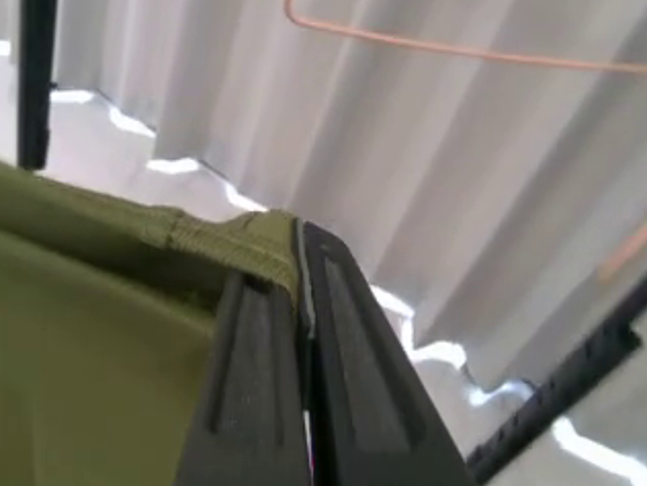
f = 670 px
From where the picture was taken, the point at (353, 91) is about 1.42 m away.
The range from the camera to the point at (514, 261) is 1.40 m.
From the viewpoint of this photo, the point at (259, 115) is 1.61 m away.
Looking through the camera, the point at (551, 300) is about 1.36 m away.
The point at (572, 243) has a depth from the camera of 1.31 m.
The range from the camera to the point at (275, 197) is 1.69 m.
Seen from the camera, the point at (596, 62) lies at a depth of 1.18 m.
